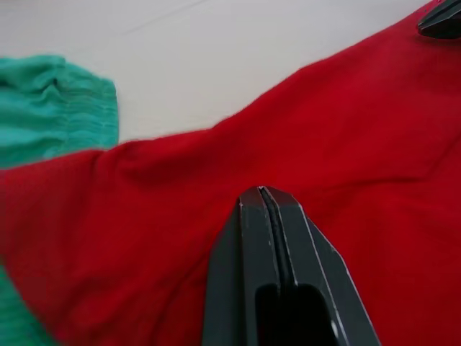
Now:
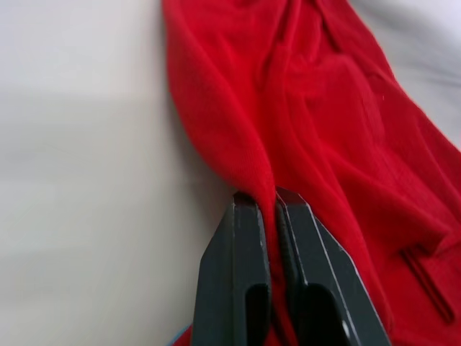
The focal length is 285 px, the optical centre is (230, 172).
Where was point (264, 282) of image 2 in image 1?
on the gripper
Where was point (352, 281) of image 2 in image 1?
on the gripper
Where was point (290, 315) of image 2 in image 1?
on the gripper
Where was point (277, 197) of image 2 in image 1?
on the gripper
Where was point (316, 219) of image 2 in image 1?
on the gripper
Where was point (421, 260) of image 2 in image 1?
out of view
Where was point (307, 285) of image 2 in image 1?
on the gripper
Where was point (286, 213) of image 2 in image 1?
on the gripper
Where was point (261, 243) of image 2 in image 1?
on the gripper
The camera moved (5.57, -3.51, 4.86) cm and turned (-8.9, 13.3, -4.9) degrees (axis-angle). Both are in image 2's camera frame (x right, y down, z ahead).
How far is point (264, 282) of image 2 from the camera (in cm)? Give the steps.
Same point in image 1: it moves with the camera, so can't triangulate
Estimated depth ≈ 5.7 cm
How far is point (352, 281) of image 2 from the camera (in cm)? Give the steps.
Same point in image 1: it moves with the camera, so can't triangulate
Estimated depth ≈ 5.9 cm
